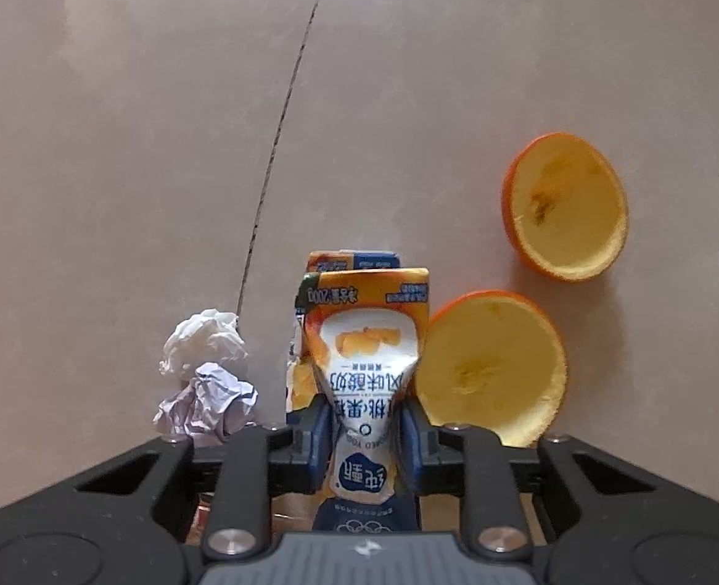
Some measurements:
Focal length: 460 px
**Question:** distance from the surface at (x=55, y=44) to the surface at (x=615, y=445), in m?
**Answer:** 0.541 m or so.

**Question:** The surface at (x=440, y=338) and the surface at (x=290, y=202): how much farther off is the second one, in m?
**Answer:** About 0.056 m.

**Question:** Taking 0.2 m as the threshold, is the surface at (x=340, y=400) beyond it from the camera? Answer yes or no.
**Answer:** no

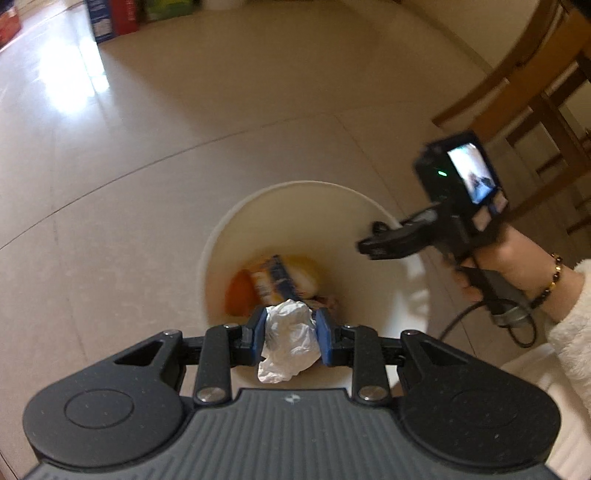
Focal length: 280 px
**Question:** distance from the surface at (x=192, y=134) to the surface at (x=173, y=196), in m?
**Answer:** 0.193 m or so.

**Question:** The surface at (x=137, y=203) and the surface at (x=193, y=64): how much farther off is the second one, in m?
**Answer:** About 0.178 m.

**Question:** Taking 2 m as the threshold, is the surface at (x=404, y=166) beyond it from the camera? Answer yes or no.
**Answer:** no

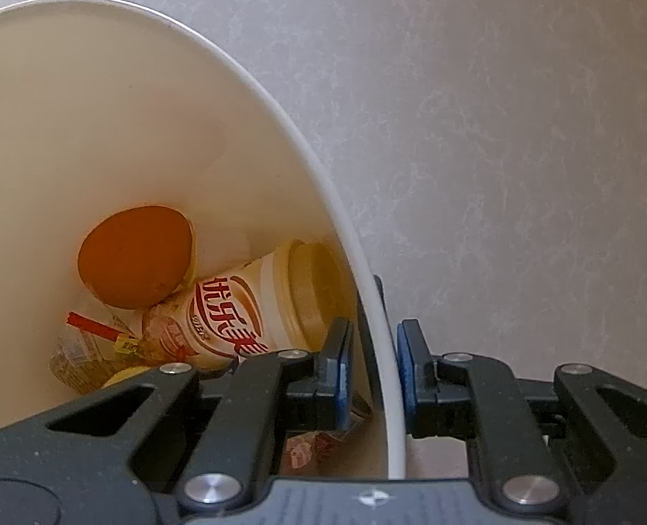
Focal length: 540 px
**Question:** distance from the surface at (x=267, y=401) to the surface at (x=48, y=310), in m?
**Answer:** 0.223 m or so.

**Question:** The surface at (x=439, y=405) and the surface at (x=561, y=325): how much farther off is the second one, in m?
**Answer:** About 0.248 m.

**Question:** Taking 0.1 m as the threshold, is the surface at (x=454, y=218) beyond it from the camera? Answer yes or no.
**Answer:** yes

